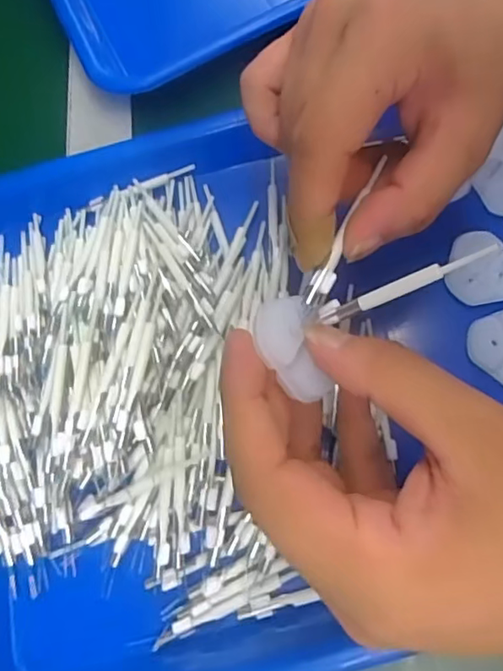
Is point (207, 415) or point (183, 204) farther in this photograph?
point (183, 204)

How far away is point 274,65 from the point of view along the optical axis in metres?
0.225

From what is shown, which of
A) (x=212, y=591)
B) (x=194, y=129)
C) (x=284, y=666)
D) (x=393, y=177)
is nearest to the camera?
(x=393, y=177)

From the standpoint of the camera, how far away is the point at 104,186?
30.7 centimetres

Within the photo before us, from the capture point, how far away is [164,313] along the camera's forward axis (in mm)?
265

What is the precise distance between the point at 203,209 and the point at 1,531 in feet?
0.569

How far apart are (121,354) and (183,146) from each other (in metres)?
0.117

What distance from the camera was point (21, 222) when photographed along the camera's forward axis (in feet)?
1.033

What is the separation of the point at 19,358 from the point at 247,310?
10.7cm

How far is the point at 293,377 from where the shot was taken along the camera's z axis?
194 mm

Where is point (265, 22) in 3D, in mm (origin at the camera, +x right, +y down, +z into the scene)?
(9, -185, 306)

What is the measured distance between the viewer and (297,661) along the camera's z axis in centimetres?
23.4

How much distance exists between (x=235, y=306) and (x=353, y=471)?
95 mm

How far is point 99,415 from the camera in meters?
0.256

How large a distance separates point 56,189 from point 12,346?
8.9 cm

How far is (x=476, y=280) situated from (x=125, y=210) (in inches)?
7.07

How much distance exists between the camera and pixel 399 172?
0.201m

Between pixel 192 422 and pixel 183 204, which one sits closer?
pixel 192 422

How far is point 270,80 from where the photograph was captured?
226mm

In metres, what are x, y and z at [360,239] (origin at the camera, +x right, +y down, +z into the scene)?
(0.039, -0.036, 0.199)

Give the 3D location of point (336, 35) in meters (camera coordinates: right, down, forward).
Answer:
(0.030, -0.104, 0.180)

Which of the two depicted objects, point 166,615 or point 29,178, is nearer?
point 166,615

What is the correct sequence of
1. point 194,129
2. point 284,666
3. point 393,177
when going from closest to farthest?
point 393,177, point 284,666, point 194,129
